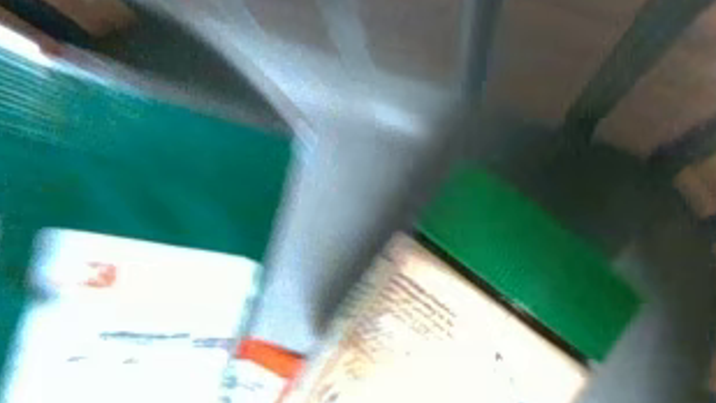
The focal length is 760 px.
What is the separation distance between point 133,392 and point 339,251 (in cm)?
7.5

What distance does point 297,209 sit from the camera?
25.9 centimetres

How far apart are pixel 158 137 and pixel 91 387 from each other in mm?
72

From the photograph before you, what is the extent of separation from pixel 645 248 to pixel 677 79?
0.287 ft

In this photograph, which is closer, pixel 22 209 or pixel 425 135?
pixel 22 209

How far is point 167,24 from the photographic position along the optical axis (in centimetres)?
24.8

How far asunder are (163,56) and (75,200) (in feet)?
0.189

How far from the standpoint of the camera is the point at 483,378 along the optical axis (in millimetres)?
182

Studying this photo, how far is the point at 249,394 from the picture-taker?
252mm

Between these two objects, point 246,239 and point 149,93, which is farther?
point 246,239

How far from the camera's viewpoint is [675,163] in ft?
0.716

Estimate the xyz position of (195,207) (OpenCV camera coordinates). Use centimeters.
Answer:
(-4.7, 0.2, 23.5)

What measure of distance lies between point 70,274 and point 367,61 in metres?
0.102

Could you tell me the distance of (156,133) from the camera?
225mm

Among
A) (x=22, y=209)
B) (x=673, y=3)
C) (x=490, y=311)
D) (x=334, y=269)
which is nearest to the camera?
(x=673, y=3)

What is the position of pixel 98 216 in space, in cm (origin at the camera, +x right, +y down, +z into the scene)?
(-6.8, 0.4, 21.7)

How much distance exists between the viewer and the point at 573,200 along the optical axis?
9.54 inches

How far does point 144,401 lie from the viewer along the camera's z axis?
0.231 m

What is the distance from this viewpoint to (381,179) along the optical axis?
0.256 metres

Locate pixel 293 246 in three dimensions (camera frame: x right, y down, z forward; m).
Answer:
(-0.020, 0.015, 0.259)

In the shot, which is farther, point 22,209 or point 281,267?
point 281,267

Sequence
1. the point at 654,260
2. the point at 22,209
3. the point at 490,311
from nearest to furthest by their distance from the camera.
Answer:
the point at 490,311 < the point at 22,209 < the point at 654,260

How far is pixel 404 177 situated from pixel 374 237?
0.023 m
